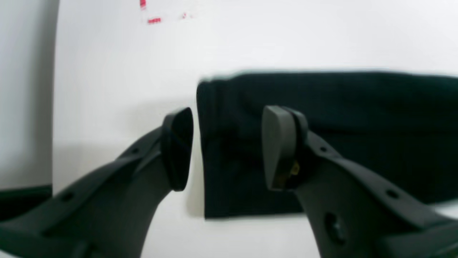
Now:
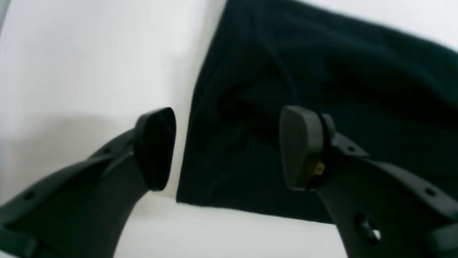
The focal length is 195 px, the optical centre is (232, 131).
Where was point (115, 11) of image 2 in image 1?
[149, 60]
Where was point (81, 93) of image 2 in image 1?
[130, 122]
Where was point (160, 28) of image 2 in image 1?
[182, 68]
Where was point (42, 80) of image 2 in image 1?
[102, 115]
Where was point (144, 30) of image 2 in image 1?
[170, 71]
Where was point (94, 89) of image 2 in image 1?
[140, 118]
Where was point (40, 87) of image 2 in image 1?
[101, 121]
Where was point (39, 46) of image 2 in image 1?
[97, 92]
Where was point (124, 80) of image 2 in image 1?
[160, 108]
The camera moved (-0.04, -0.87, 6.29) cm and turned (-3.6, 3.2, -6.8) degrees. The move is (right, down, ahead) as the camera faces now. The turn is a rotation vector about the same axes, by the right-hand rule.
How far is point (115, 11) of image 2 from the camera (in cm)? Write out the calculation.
Same point in image 1: (149, 60)
Lens distortion: small
Without the rotation = (149, 60) rotated by (3.6, -3.2, 6.8) degrees = (144, 33)
Disparity in x = 144 - 115 = 29 px
Pixels from centre = 144 - 232 = -88 px
Depth = (focal length * move right - pixels from centre * move ahead) / disparity = (195 * (-0.04) - (-88) * 6.29) / 29 = (-7.8 - (-553.52)) / 29 = 545.72 / 29 = 18.8 cm
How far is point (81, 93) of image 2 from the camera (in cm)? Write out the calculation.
Same point in image 1: (130, 122)
Lens distortion: small
Without the rotation = (130, 122) rotated by (3.6, -3.2, 6.8) degrees = (118, 96)
Disparity in x = 118 - 81 = 37 px
Pixels from centre = 118 - 232 = -114 px
Depth = (focal length * move right - pixels from centre * move ahead) / disparity = (195 * (-0.04) - (-114) * 6.29) / 37 = (-7.8 - (-717.06)) / 37 = 709.26 / 37 = 19.2 cm
